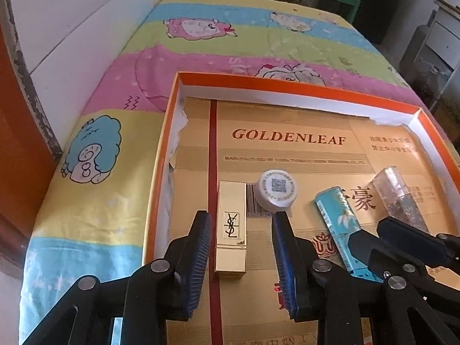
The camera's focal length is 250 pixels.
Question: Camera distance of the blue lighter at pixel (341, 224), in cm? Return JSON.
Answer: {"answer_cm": 16.0}

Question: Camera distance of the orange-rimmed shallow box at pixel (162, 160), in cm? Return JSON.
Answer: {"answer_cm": 16.1}

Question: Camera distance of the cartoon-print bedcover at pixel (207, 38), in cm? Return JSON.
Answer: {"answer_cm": 34.5}

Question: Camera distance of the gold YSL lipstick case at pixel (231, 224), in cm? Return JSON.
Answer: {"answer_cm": 14.4}

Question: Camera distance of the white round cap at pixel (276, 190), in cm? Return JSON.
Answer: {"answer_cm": 16.9}

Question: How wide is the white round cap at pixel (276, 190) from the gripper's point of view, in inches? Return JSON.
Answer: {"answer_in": 1.1}

